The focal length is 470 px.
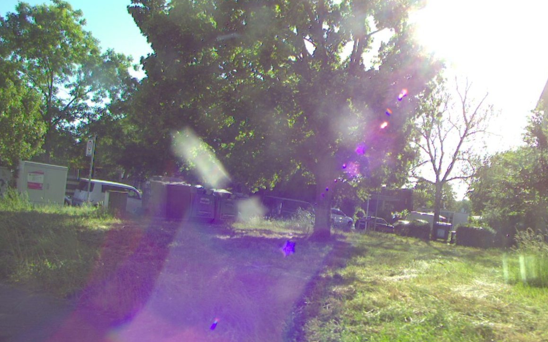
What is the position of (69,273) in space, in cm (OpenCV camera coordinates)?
(-277, 136, 646)

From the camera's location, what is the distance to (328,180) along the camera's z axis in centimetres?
1565

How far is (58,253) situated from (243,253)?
12.9 feet

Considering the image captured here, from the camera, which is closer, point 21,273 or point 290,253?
point 21,273

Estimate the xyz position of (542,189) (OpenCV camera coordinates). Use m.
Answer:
(12.09, 0.79, 20.31)

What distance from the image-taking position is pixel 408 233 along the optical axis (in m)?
32.8

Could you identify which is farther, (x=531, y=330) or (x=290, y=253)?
(x=290, y=253)

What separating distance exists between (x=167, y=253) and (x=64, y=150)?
26287 millimetres

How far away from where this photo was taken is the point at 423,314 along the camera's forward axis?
570 cm

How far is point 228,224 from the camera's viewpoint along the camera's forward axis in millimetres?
19597

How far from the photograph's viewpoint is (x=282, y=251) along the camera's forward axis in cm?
1153

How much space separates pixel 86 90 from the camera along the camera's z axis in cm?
3283

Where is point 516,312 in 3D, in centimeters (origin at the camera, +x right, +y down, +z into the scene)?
(335, 189, 611)

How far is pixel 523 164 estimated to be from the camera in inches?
835

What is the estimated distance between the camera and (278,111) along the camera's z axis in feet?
35.8

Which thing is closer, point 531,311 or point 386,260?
point 531,311

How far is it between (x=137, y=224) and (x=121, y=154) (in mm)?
18993

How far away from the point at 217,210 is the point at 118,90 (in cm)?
1554

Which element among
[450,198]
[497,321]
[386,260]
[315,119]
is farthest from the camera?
[450,198]

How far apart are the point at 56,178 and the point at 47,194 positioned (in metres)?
0.60

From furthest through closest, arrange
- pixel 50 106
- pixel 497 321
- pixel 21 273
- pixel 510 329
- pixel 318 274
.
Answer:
pixel 50 106
pixel 318 274
pixel 21 273
pixel 497 321
pixel 510 329

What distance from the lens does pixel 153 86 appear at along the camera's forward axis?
1357 cm

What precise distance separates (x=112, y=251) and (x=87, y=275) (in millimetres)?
2965
